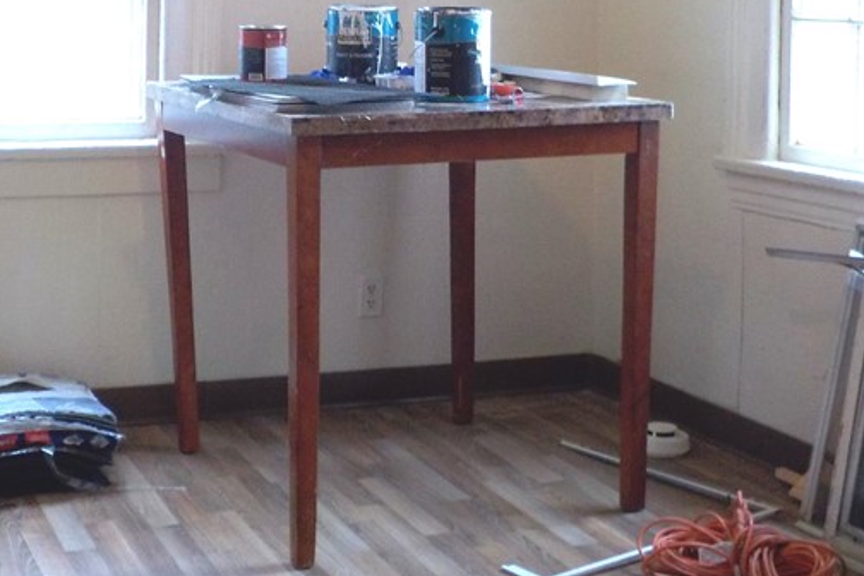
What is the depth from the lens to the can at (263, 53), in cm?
354.4
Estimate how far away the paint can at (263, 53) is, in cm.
354.4
